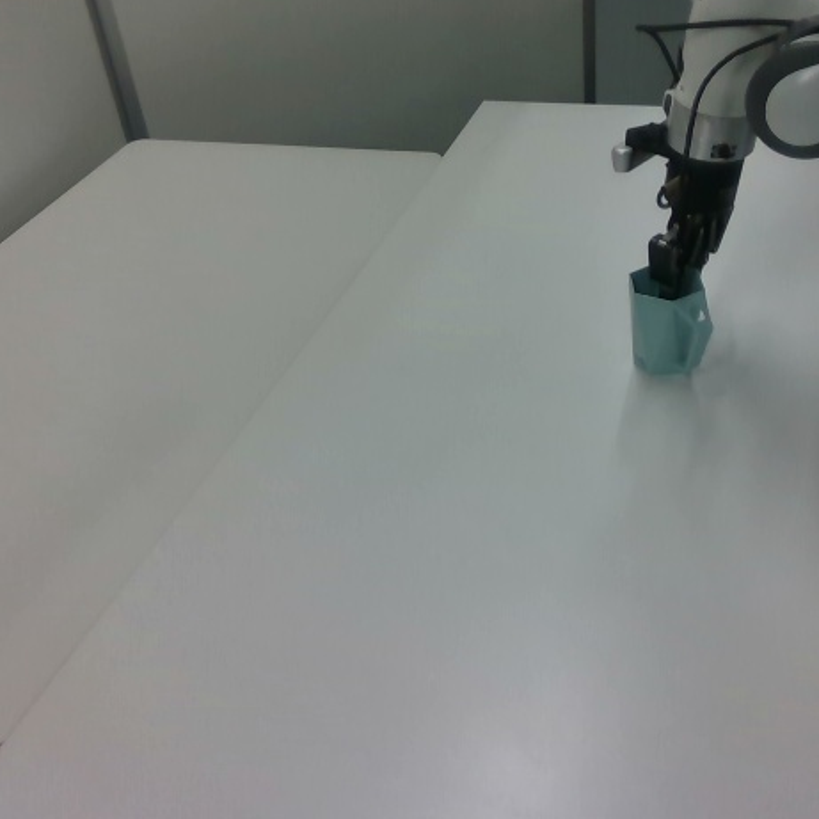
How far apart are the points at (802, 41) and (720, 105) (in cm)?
11.1
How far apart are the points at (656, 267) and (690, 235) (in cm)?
4.8
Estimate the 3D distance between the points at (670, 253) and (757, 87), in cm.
21.8
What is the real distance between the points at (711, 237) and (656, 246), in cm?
8.4
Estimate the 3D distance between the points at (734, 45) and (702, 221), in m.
0.197
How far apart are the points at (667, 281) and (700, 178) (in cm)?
13.4
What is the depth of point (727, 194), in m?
1.108
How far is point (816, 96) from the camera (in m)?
0.914
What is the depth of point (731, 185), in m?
1.105
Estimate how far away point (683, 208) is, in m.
1.120
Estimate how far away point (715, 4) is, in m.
0.992
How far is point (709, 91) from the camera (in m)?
1.036
